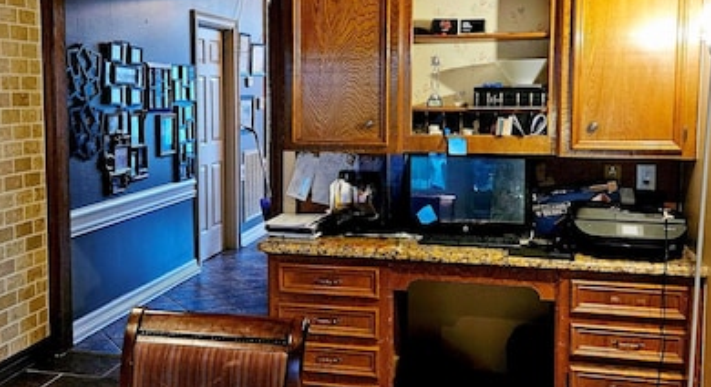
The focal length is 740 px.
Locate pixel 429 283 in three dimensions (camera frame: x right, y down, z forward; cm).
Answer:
(35, 43, 359)

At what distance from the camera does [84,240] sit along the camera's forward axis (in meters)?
4.29

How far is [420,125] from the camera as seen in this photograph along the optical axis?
3.29 m

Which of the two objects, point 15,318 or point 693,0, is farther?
point 15,318

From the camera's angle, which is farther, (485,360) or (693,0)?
(485,360)

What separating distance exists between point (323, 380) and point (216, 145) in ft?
11.6

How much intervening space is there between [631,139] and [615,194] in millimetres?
396

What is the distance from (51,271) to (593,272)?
2805mm

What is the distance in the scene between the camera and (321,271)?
312 cm

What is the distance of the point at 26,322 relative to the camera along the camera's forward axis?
3871 mm

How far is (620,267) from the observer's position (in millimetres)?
2874

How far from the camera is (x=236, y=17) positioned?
255 inches

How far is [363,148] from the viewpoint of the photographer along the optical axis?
319 centimetres

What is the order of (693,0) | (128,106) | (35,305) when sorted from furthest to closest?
(128,106) > (35,305) > (693,0)

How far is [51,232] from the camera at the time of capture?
3.96m

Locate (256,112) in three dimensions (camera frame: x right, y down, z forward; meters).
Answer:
(-0.96, -0.78, 7.03)

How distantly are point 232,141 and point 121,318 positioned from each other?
220 cm

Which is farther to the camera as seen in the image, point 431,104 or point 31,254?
point 31,254

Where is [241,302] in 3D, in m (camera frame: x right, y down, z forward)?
(-0.79, 0.75, 5.11)

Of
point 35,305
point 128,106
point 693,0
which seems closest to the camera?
point 693,0

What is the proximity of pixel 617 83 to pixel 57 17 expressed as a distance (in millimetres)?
2825

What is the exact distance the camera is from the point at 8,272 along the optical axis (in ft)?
12.1

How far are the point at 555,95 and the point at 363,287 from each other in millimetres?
1116
